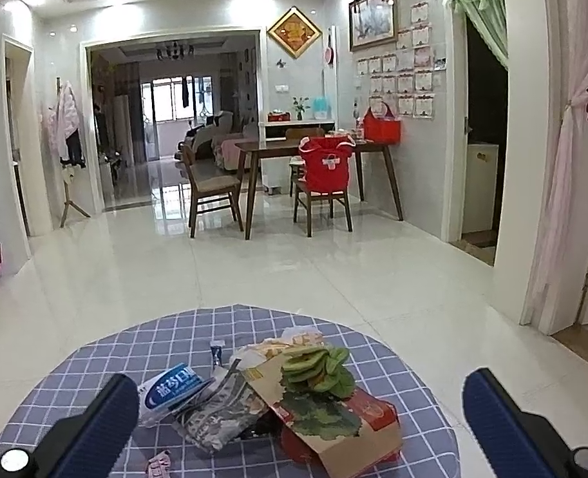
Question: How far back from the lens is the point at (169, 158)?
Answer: 5.21 m

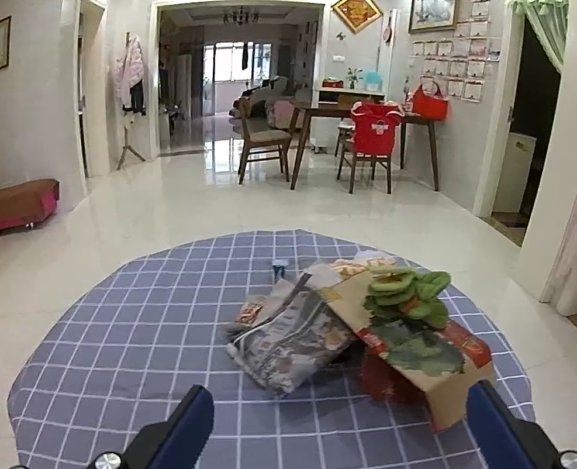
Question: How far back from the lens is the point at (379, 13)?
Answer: 3.97 m

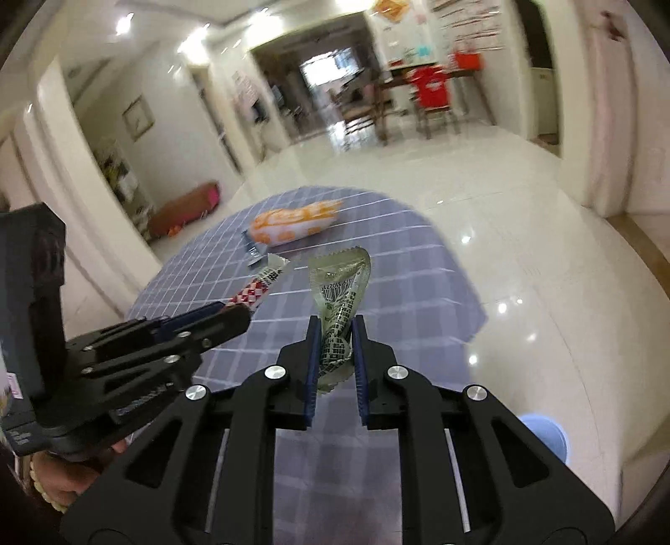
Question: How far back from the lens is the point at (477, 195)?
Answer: 1.44 m

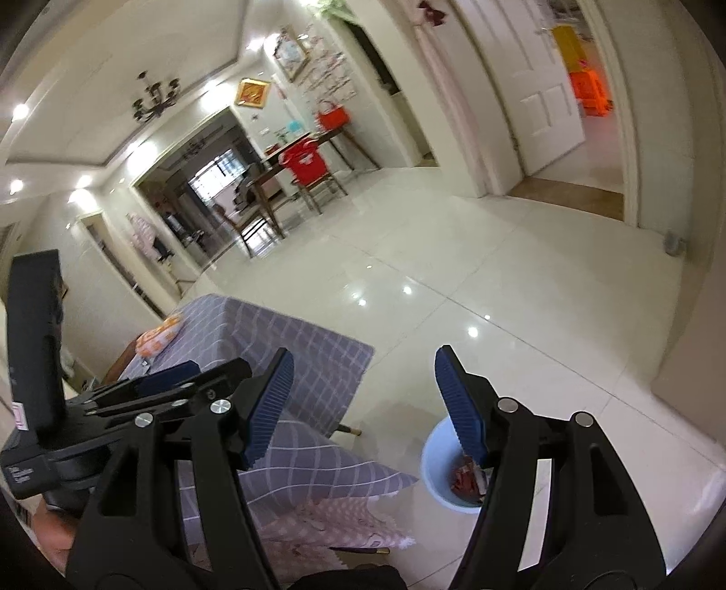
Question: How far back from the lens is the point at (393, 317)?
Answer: 1.24 m

